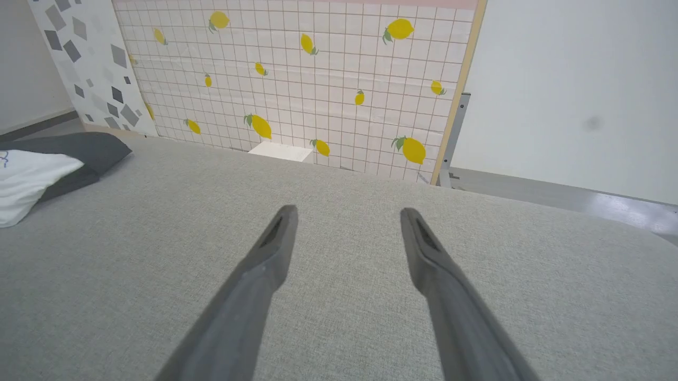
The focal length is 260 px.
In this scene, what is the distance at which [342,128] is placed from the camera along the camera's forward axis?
928mm

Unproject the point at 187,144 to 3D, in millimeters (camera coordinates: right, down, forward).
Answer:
(-305, -90, 526)

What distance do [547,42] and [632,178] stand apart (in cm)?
58.3

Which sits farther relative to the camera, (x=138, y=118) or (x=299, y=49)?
(x=138, y=118)

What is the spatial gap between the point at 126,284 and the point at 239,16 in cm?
88.1

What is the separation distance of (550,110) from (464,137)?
273mm

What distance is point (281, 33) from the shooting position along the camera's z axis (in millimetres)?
821

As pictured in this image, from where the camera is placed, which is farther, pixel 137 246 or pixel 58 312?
pixel 137 246

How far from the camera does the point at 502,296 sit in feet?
0.790

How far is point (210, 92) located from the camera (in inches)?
39.85

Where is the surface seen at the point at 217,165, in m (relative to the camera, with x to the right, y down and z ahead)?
(-0.206, -0.038, 0.445)

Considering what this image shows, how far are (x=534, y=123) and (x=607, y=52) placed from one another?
10.50 inches

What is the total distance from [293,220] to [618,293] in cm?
34.0

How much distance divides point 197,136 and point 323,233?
107.7 centimetres

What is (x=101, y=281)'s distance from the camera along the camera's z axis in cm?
24.6

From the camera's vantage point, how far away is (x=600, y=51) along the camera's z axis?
730 millimetres

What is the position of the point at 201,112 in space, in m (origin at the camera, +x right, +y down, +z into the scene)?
(-0.570, -0.315, 1.078)

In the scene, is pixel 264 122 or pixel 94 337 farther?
pixel 264 122

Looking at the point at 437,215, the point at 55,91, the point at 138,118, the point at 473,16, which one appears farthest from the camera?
the point at 55,91

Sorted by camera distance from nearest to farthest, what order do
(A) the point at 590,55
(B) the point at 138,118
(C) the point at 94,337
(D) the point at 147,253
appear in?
(C) the point at 94,337
(D) the point at 147,253
(A) the point at 590,55
(B) the point at 138,118

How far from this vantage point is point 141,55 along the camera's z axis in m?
1.007

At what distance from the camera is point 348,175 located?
436 mm

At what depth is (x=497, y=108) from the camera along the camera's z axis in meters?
0.898
